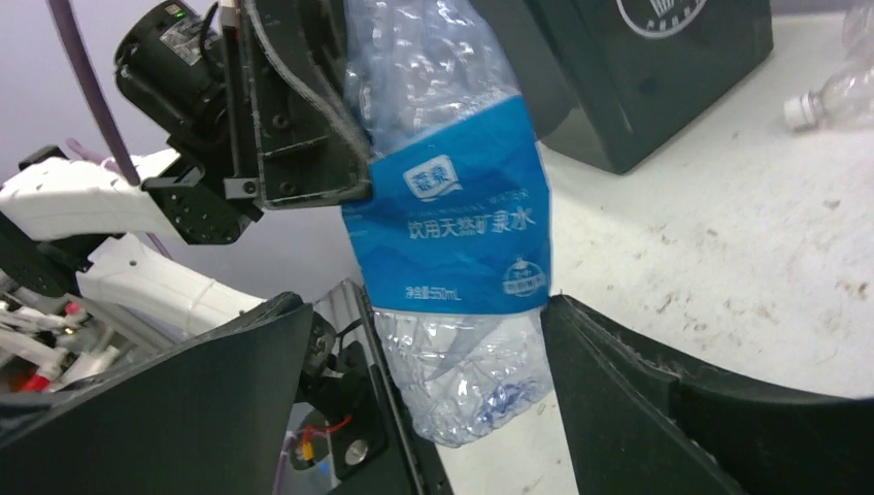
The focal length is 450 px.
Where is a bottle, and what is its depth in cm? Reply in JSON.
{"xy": [839, 105], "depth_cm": 42.4}
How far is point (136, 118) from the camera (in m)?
0.61
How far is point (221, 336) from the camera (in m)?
0.10
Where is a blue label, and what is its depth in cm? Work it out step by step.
Location: (450, 227)
Edge pixels: (426, 138), (484, 314)
Apparent span = √((484 − 426)² + (314 − 138)²) = 185 px
Physical span ≈ 6.0 cm
Depth = focal length × physical span ÷ apparent span = 450 × 6.0 ÷ 185 = 14.6 cm
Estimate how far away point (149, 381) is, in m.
0.07
